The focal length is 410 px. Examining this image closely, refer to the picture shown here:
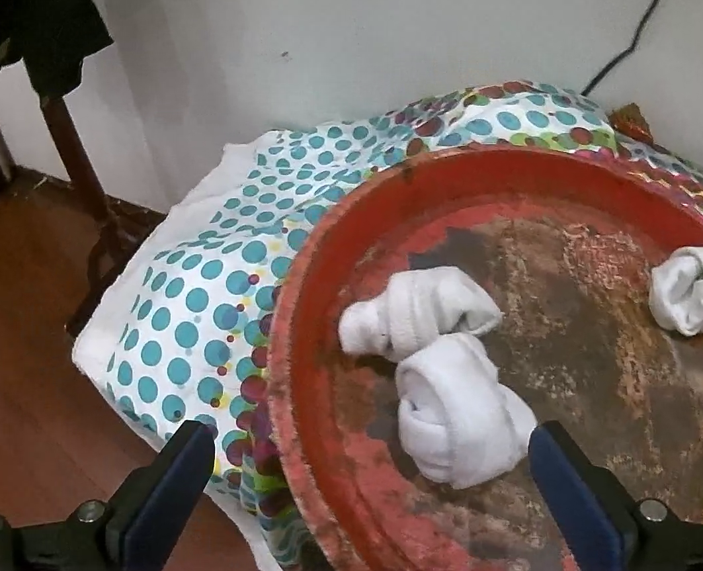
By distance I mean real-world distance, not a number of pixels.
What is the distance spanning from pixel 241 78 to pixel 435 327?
664 mm

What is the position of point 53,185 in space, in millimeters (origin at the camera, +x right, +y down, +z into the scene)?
(-1445, -505, 1545)

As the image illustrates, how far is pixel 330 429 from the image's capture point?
17.6 centimetres

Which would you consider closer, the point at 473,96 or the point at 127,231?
the point at 473,96

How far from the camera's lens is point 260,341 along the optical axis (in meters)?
0.363

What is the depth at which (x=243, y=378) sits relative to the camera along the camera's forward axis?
1.155 ft

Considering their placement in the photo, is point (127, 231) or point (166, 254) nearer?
point (166, 254)

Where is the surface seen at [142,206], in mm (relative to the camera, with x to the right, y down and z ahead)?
(-668, -260, 1168)

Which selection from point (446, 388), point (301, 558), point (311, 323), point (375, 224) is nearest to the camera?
point (446, 388)

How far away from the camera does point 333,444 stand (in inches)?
6.73

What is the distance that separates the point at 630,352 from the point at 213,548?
0.793 metres

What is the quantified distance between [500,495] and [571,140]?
0.335 metres

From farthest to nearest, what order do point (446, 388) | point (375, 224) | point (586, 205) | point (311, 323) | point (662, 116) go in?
point (662, 116) → point (586, 205) → point (375, 224) → point (311, 323) → point (446, 388)

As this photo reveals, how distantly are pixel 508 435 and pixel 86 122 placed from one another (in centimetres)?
135.0

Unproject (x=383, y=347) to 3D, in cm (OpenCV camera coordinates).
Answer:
(1.4, 2.8, 18.2)

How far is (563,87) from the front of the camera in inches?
16.25

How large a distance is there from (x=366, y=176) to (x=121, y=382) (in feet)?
1.107

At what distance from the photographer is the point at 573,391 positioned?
0.182 meters

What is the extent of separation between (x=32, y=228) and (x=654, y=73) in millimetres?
2002

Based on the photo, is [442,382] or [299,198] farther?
[299,198]

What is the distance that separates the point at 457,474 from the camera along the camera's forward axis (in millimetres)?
132

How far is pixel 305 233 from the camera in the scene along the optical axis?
0.409 metres

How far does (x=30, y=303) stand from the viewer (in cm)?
107.1
